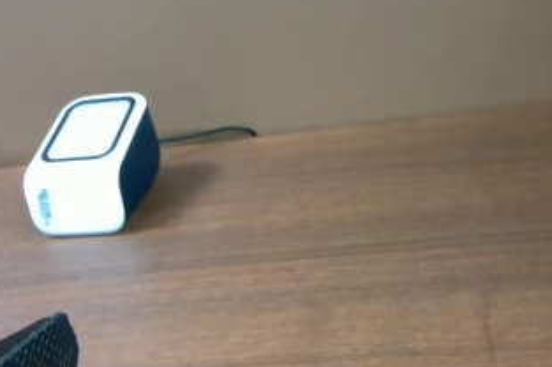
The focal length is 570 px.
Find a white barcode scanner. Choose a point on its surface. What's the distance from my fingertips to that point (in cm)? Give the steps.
Where the fingertips would meet: at (349, 347), depth ≈ 9.5 cm
White barcode scanner: at (96, 164), depth ≈ 48.2 cm
Forward = object depth - fingertip depth = 48.2 - 9.5 = 38.7 cm
Right of the fingertips ≈ -21.5 cm
Down from the fingertips ≈ -1.1 cm
Total distance = sqrt(forward^2 + right^2 + down^2) = sqrt(38.7^2 + (-21.5)^2 + (-1.1)^2) = 44.3 cm
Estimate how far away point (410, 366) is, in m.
0.322
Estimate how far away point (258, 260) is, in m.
0.431
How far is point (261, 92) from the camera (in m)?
0.630
